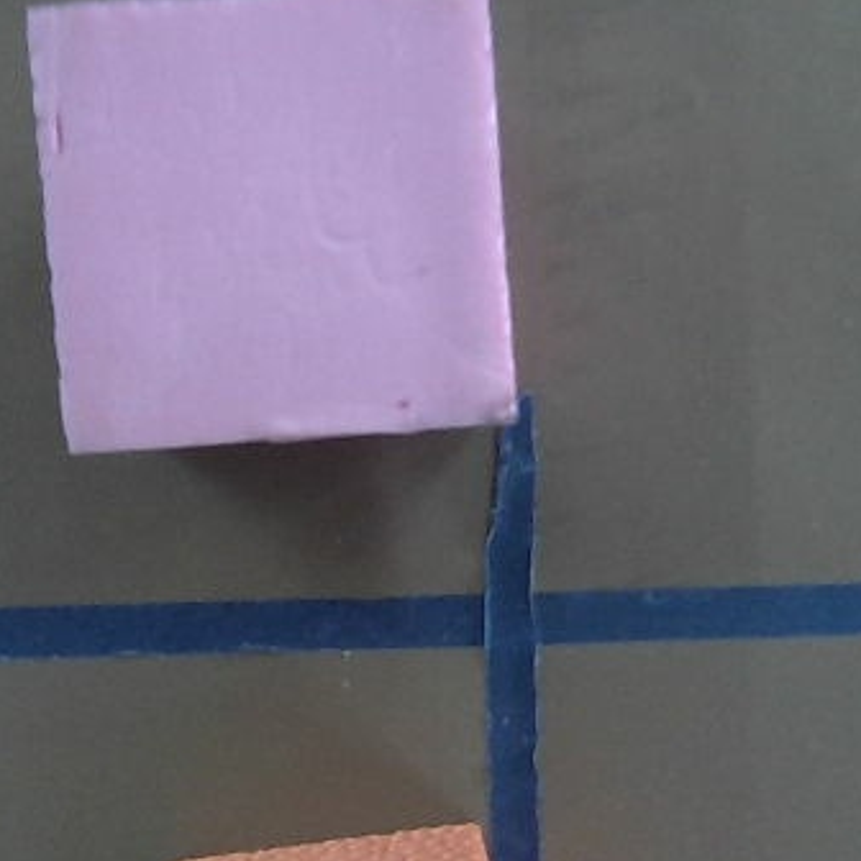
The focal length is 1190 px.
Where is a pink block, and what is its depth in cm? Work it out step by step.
Location: (270, 162)
Edges: (48, 233), (500, 195)
Apparent size = √((500 − 48)² + (233 − 195)²) = 454 px
Actual size ≈ 6.0 cm
Distance = focal length × actual size / apparent size = 1190 × 6.0 / 454 = 15.7 cm
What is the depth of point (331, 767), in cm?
21.9
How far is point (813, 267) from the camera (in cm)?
21.8
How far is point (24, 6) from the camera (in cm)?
21.5
